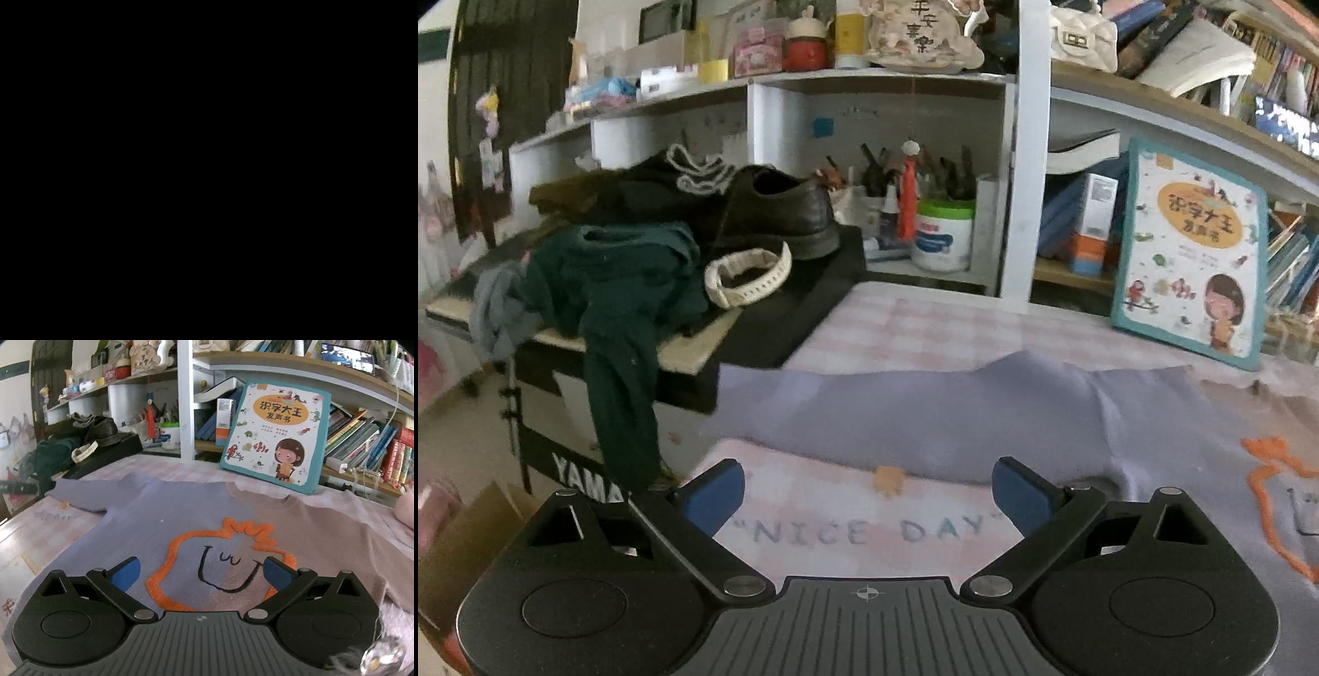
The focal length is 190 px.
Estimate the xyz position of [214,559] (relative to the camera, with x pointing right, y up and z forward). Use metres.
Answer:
(0.016, -0.052, 0.207)

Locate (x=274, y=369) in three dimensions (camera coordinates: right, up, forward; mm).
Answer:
(224, 434, 436)

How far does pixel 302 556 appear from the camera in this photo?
0.21m

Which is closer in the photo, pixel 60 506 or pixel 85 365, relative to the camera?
pixel 60 506

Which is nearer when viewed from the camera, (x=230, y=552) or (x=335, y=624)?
(x=335, y=624)

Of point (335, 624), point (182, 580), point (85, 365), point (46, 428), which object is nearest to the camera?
point (335, 624)

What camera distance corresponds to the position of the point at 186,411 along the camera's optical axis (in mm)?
503

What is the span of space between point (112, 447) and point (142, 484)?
1.013 feet

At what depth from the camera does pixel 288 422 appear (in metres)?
0.40

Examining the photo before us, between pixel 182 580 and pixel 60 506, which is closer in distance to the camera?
pixel 182 580

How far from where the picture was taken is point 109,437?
1.819 feet

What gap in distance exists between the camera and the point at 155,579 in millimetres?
188

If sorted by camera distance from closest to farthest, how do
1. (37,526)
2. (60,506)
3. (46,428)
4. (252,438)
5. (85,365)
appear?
(37,526), (60,506), (252,438), (46,428), (85,365)

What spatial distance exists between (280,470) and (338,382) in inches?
14.43

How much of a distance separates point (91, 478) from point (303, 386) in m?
0.62

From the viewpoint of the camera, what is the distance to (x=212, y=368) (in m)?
0.52

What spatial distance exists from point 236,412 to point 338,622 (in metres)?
0.53

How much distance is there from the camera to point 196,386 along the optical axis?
1.806 ft

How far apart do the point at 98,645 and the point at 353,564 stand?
0.27 meters

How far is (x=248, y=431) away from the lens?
17.66 inches

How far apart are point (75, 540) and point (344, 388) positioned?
809 mm

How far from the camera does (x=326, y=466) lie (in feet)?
1.44

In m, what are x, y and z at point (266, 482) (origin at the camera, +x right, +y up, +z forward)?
(0.152, 0.067, 0.422)
